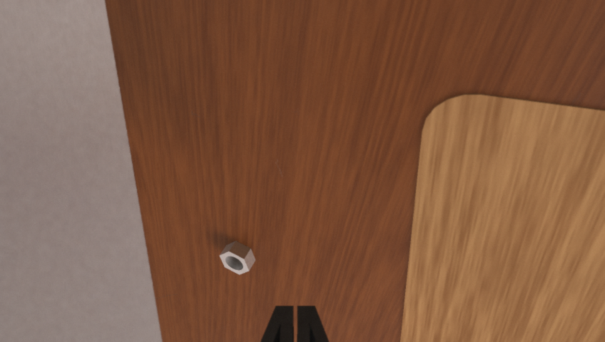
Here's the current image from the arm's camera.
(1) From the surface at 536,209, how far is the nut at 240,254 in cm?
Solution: 11.9cm
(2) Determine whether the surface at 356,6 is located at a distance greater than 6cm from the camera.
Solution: yes
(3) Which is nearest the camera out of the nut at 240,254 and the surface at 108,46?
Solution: the nut at 240,254
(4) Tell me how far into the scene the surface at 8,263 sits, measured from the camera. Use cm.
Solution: 240.7cm
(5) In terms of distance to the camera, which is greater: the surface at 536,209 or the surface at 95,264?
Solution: the surface at 95,264
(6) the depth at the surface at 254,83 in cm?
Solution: 16.0cm
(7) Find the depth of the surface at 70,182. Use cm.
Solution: 172.9cm
